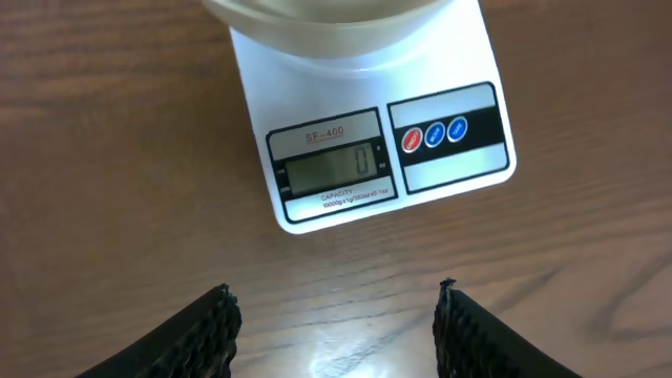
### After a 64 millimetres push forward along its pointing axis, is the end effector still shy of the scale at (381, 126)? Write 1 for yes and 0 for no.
1

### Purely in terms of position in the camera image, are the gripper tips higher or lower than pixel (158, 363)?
Higher

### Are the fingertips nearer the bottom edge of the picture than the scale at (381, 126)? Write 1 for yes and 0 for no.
1

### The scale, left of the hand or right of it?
Right

